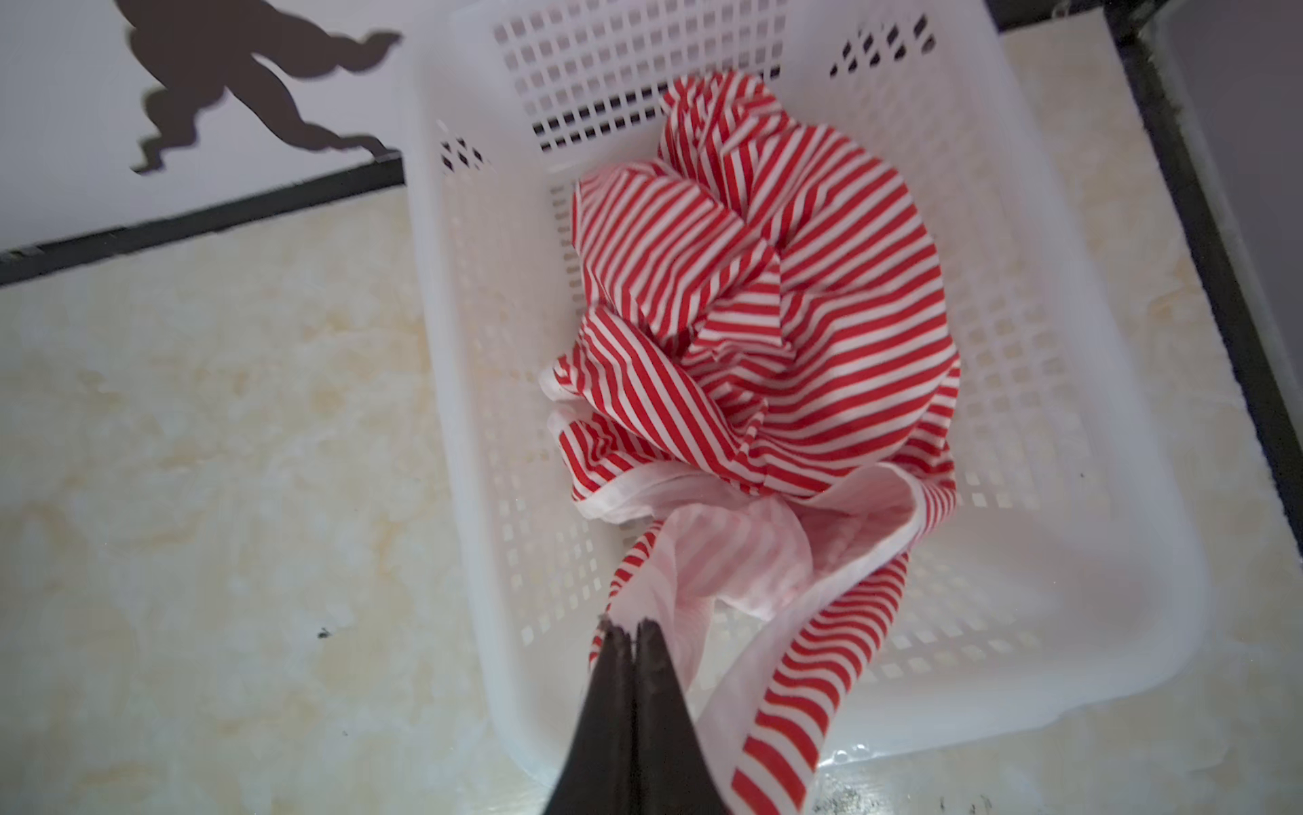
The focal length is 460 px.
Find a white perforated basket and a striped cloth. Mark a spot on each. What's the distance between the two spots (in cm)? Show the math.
White perforated basket: pixel (1052, 615), depth ≈ 18.2 cm
Striped cloth: pixel (753, 386), depth ≈ 23.7 cm
Offset across the image ≈ 13.7 cm
Depth offset = 23.7 - 18.2 = 5.5 cm
Distance = √(offset across the image² + depth offset²) = √(13.7² + 5.5²) = 14.8 cm
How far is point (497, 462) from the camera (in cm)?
20.7
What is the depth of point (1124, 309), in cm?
27.3
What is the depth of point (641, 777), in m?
0.060
